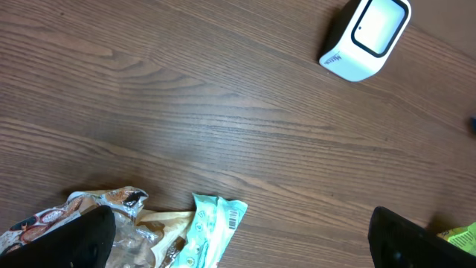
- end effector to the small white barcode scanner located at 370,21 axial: 331 mm
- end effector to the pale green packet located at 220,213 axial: 176 mm
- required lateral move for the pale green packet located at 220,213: Left
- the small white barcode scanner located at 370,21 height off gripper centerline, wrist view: Up: 66 mm
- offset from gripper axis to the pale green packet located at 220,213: Left: 26 mm, then down: 167 mm
